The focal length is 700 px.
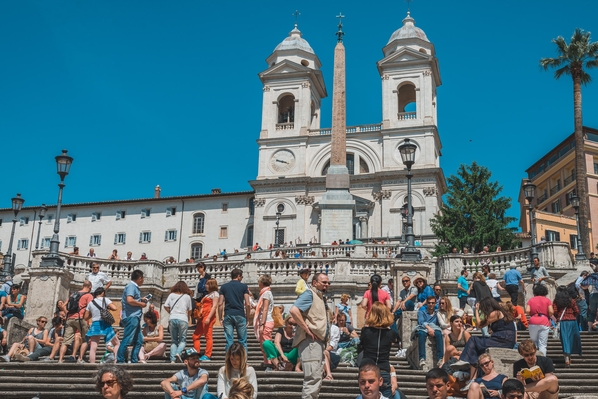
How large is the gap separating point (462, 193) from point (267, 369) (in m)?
38.9

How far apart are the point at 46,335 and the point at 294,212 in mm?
49233

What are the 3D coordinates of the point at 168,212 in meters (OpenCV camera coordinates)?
(-13.33, 1.34, 71.90)

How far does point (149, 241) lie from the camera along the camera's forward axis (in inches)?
2806

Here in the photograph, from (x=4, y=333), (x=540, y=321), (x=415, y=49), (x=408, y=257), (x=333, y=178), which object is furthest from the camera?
(x=415, y=49)

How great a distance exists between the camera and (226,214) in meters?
70.0

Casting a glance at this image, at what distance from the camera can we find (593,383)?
1204 cm

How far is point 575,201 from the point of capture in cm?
2952

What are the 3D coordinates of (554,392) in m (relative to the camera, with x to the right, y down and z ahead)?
(3.44, 2.60, 9.14)

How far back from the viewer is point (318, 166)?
66.0m

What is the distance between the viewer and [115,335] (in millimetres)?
14846

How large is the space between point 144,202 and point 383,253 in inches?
1685

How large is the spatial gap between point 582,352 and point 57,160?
16.2m

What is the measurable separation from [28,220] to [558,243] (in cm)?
6205

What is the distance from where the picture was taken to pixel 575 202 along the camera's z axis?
29721 millimetres

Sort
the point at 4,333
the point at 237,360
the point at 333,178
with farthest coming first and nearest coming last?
the point at 333,178 > the point at 4,333 > the point at 237,360

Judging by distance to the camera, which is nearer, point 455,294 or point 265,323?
point 265,323

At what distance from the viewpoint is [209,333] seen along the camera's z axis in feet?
45.3

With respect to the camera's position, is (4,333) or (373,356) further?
(4,333)

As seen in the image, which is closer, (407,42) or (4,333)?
(4,333)

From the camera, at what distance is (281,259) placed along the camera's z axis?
26.8 meters

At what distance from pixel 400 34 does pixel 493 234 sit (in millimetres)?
31188

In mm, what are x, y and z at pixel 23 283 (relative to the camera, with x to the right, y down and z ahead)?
(-10897, 3336, 28008)
